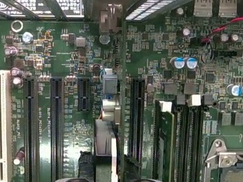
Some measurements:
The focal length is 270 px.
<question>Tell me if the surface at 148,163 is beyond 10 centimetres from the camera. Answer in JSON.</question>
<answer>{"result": true}</answer>
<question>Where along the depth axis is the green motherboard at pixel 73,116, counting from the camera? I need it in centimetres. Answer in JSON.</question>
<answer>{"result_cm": 21.0}</answer>
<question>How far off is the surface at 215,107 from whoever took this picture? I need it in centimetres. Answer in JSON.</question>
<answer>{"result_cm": 22.3}</answer>
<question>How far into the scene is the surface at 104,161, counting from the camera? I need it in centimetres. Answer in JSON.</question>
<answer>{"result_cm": 13.5}</answer>
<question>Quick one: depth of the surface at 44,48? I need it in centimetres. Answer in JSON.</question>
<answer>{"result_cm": 20.0}</answer>
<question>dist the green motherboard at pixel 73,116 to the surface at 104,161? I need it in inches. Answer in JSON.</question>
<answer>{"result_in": 3.2}</answer>
